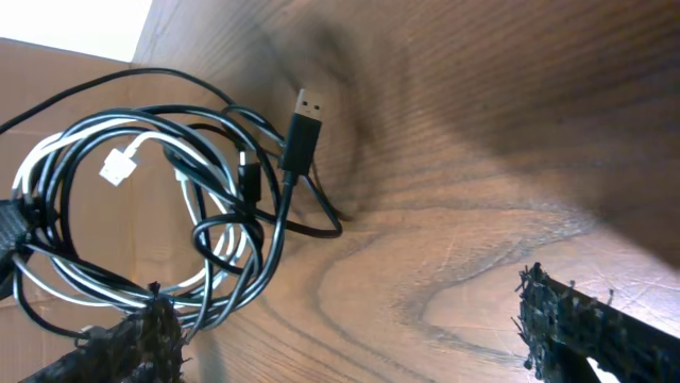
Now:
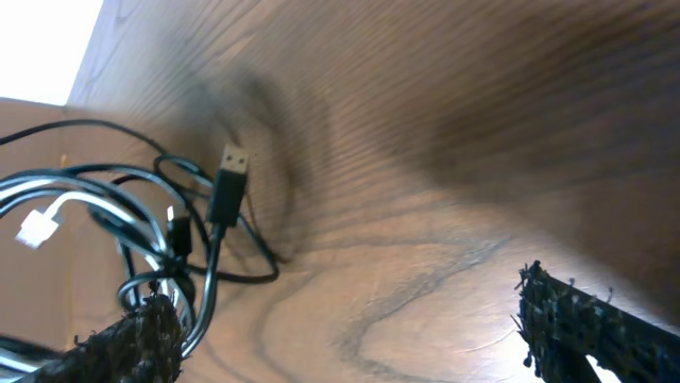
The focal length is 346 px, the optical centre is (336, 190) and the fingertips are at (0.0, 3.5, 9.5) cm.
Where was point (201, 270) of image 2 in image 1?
[270, 217]
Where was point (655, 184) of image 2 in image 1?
out of view
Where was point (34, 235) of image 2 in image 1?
[115, 173]
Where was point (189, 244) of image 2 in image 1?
[259, 191]
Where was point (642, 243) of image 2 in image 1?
out of view
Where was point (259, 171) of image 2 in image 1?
[325, 127]
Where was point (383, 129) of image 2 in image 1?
[472, 82]
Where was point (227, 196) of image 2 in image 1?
[301, 143]
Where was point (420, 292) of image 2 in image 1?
[502, 260]
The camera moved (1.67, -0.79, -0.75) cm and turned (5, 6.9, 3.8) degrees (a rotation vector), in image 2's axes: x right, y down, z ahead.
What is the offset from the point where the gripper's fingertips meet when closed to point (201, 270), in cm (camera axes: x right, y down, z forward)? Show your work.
Same point in image 1: (270, 217)
Lens distortion: small
With the camera's turn undone = (270, 217) rotated by (-5, -6.9, -3.8) degrees = (228, 255)
Shift in x = 228 - 201 = 27 px
Pixels from centre = 228 - 336 = -108 px
Depth = (focal length * move right - pixels from centre * move ahead) / shift = (346 * 1.67 - (-108) * (-0.75)) / 27 = (577.82 - 81) / 27 = 496.82 / 27 = 18.4 cm
Right of the camera = (x - centre x) * depth / focal length = (201 - 336) * 18.4 / 346 = -7.2 cm
Down from the camera = (y - centre y) * depth / focal length = (270 - 190) * 18.4 / 346 = 4.3 cm
From the fingertips = (right, down, depth) - fingertips = (-7.2, 4.3, 18.4) - (0.0, 3.5, 9.5) = (-7.2, 0.8, 8.9) cm
Is that point where the fingertips would close? no
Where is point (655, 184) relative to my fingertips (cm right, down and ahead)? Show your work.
Same point in image 1: out of view, so can't triangulate
Estimated depth: about 10.4 cm
Right of the camera = (x - centre x) * depth / focal length = (655 - 336) * 10.4 / 346 = 9.6 cm
Down from the camera = (y - centre y) * depth / focal length = (184 - 190) * 10.4 / 346 = -0.2 cm
From the fingertips = (right, down, depth) - fingertips = (9.6, -0.2, 10.4) - (0.0, 3.5, 9.5) = (9.6, -3.7, 0.9) cm
Is that point where the fingertips would close? no
